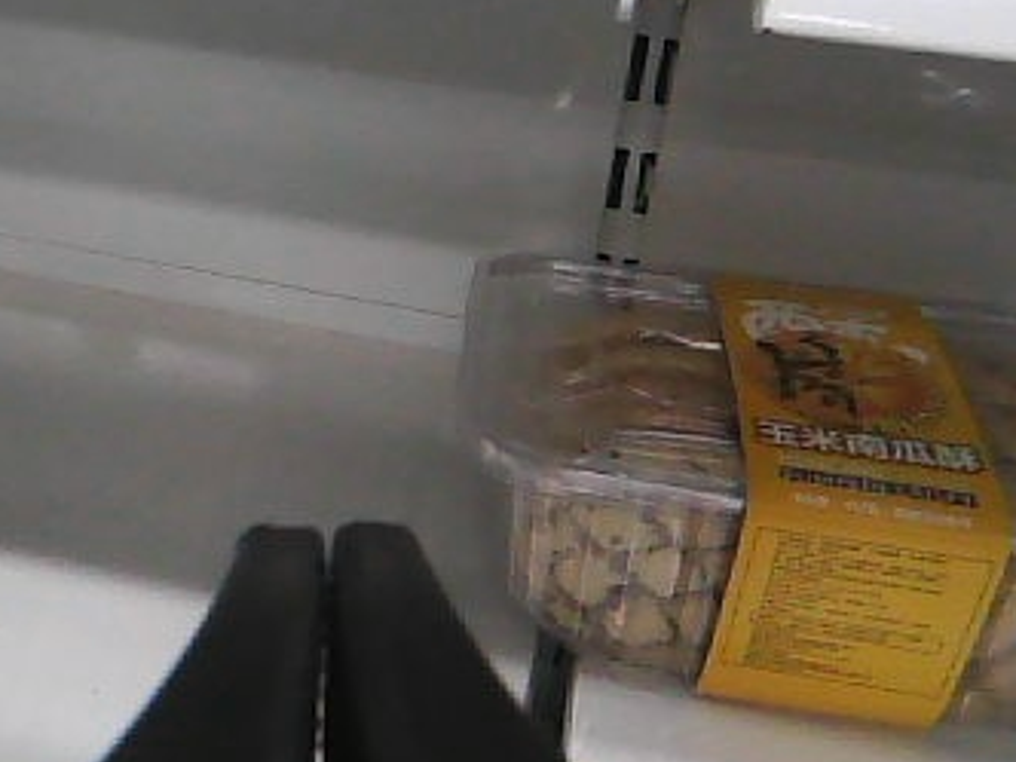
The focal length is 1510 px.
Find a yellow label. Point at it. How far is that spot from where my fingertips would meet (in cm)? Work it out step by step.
Where the fingertips would meet: at (332, 640), depth ≈ 12.0 cm
Yellow label: at (873, 549), depth ≈ 43.8 cm
Forward = object depth - fingertip depth = 43.8 - 12.0 = 31.8 cm
Right of the fingertips ≈ 15.6 cm
Down from the fingertips ≈ 5.2 cm
Straight-line distance = sqrt(forward^2 + right^2 + down^2) = sqrt(31.8^2 + 15.6^2 + 5.2^2) = 35.8 cm
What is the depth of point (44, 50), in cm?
68.8
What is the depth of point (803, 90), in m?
0.603
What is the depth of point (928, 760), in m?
0.472
